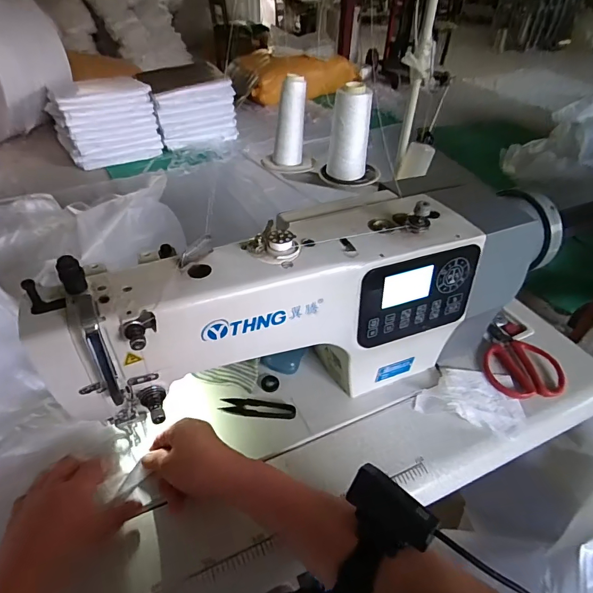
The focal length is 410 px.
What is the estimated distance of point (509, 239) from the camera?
1.740 ft

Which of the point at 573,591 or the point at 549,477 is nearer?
the point at 573,591

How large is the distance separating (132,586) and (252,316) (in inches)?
10.94

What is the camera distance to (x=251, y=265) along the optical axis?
389 millimetres

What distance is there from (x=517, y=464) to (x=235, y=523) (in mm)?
590

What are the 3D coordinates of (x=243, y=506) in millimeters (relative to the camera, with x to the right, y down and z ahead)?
(-50, 197, 380)

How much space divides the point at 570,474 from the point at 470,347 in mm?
309

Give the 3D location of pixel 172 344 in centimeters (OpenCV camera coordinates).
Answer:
(-11.5, 4.5, 37.3)

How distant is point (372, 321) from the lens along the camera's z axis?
44.5 cm

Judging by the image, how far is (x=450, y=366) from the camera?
60.3 centimetres

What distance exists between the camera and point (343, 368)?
0.516m

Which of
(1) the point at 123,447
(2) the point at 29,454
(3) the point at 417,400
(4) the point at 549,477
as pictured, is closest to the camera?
(2) the point at 29,454

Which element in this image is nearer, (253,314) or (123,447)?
(253,314)

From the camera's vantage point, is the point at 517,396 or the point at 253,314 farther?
the point at 517,396

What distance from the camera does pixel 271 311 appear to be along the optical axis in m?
0.393

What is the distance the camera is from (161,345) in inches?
14.49

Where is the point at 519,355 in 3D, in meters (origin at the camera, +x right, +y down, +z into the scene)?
(0.328, 0.088, 0.609)

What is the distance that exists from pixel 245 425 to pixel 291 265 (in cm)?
23.4

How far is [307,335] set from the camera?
421 mm

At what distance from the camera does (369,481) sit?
341mm

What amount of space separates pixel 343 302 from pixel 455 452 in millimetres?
247

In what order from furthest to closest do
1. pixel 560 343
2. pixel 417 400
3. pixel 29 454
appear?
1. pixel 560 343
2. pixel 417 400
3. pixel 29 454

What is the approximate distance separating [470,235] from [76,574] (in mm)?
507
